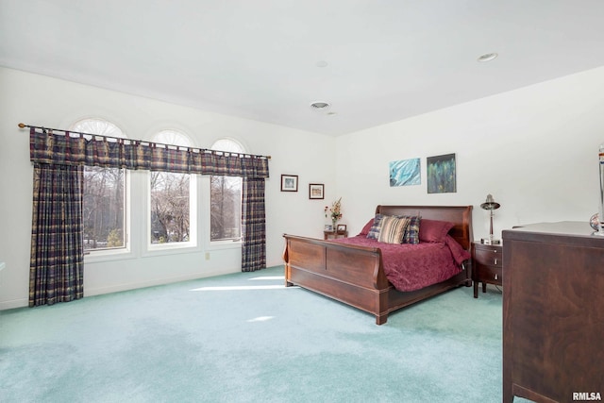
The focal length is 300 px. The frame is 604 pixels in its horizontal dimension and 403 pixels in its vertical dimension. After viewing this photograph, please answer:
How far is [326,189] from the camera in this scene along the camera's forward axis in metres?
6.36

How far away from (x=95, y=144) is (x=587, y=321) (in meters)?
4.77

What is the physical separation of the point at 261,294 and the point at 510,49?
12.5 feet

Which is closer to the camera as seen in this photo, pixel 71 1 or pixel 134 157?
pixel 71 1

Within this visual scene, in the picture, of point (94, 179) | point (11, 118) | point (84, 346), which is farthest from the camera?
point (94, 179)

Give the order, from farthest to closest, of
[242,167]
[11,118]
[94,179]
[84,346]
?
1. [242,167]
2. [94,179]
3. [11,118]
4. [84,346]

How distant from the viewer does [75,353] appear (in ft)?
7.82

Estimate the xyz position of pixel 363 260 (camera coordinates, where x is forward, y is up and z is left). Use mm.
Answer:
(3174, -623, -658)

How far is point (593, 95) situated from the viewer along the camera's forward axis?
10.8ft

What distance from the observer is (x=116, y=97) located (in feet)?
13.1

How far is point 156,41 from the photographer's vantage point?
2.76 metres

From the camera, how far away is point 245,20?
2.46 metres

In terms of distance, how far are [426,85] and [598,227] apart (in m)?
2.76

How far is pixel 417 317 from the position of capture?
3.11 m

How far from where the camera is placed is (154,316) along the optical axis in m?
3.14

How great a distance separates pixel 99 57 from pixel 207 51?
1.15 metres

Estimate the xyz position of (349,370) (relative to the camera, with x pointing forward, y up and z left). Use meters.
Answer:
(2.14, -1.21, -0.34)

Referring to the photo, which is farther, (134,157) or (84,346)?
(134,157)

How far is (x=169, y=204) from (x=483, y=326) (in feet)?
14.1

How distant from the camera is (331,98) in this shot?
13.8 ft

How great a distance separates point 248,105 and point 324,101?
114 cm

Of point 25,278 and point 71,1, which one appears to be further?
point 25,278

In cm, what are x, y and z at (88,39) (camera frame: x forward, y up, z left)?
(274, 149, 197)
